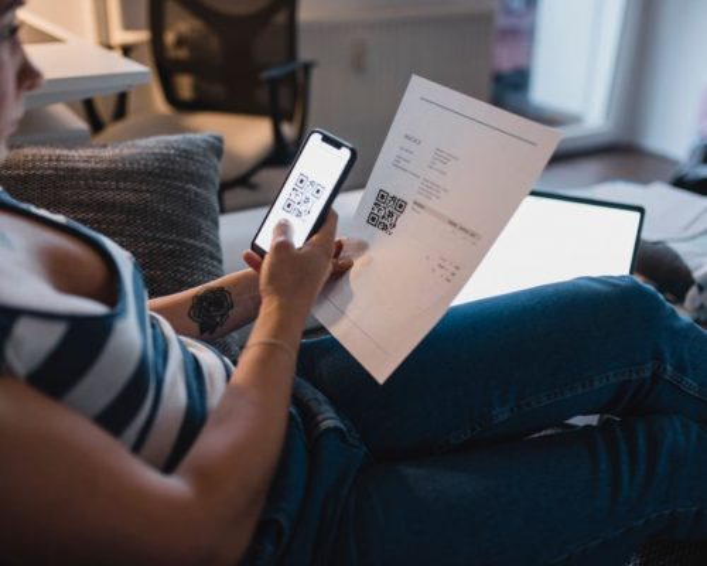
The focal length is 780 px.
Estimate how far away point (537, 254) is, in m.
1.38
